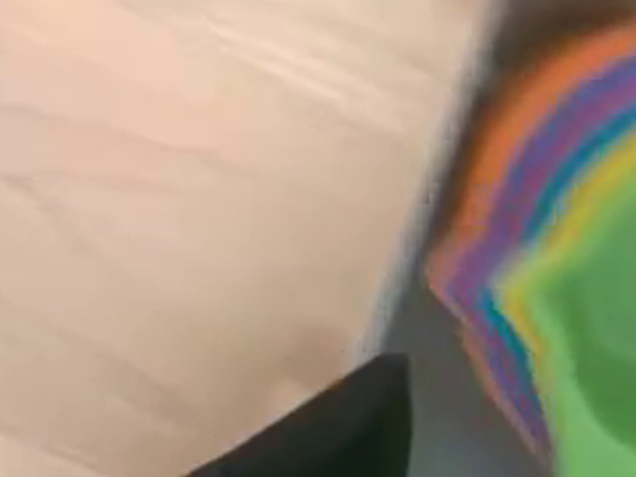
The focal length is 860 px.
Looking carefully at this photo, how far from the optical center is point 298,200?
203mm

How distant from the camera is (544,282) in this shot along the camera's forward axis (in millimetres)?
131

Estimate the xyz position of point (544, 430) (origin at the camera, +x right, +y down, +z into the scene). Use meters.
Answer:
(0.037, 0.032, 0.136)

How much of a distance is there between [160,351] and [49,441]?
1.12 inches

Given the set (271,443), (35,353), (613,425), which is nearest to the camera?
(271,443)

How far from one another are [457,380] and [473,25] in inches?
3.40

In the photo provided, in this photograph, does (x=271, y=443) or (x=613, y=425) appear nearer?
(x=271, y=443)

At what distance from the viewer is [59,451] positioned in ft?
0.65

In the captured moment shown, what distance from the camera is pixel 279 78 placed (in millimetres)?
207

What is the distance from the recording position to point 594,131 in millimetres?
135

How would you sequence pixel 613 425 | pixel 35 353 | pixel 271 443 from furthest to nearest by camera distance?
pixel 35 353
pixel 613 425
pixel 271 443

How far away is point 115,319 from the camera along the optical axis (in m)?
0.20

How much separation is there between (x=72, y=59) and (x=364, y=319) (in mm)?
87

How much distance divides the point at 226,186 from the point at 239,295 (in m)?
0.03

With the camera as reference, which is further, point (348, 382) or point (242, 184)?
point (242, 184)

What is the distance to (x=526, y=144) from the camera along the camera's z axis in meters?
0.14

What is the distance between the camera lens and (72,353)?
0.20 meters

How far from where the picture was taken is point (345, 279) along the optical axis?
0.20 metres

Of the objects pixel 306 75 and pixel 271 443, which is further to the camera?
pixel 306 75

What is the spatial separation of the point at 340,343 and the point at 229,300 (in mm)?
26

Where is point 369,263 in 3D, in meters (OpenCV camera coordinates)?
(0.013, 0.006, 0.201)

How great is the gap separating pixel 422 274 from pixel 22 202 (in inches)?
3.45

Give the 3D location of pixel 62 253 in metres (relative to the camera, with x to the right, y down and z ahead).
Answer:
(-0.053, 0.003, 0.202)
